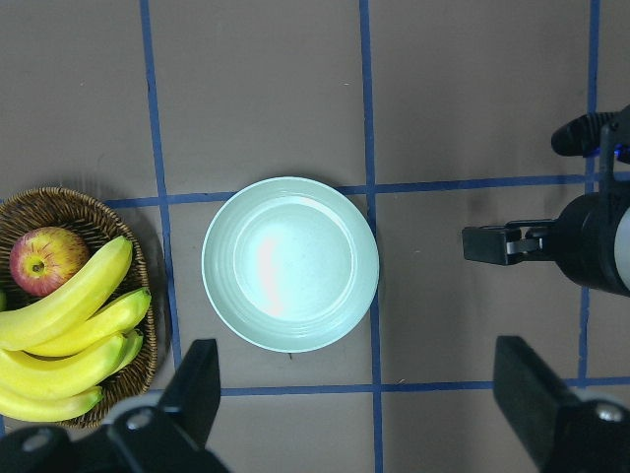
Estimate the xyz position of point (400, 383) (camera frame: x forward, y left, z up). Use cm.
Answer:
(54.7, -9.2, -17.7)

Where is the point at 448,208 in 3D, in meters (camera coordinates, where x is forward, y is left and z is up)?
(0.517, -0.141, 0.030)

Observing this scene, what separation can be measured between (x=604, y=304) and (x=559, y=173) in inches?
6.30

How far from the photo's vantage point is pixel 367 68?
0.501 meters

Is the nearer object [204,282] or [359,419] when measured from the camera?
[204,282]

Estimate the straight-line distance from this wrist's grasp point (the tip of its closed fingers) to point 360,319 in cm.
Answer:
35.8

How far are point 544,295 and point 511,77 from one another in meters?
0.245

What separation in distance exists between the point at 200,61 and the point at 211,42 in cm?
2.3

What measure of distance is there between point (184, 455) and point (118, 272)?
444mm

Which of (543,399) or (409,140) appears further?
(409,140)

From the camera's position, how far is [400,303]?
53.4 centimetres

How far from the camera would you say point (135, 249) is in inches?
19.85

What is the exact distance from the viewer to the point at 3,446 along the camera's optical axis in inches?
3.60

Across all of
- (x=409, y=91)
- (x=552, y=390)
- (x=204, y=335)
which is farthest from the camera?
(x=204, y=335)

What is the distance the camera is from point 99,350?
1.558 feet

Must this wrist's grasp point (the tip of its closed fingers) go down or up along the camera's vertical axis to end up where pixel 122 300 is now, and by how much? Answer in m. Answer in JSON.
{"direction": "down", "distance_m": 0.029}

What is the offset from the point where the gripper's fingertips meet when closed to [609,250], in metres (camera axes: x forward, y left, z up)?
(0.127, -0.168, 0.029)

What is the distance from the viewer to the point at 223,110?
51.4cm

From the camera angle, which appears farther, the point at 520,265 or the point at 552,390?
the point at 520,265

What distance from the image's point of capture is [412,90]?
1.647 feet

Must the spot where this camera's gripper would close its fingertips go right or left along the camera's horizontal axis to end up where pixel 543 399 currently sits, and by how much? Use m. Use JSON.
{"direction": "right", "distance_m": 0.042}

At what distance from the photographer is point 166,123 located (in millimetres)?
519

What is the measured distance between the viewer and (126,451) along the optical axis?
0.291ft

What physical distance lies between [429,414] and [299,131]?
366mm

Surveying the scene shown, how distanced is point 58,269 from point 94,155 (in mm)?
138

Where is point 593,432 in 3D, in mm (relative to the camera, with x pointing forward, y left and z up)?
(93, -55, -40)

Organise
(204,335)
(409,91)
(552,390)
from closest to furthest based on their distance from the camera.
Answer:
1. (552,390)
2. (409,91)
3. (204,335)
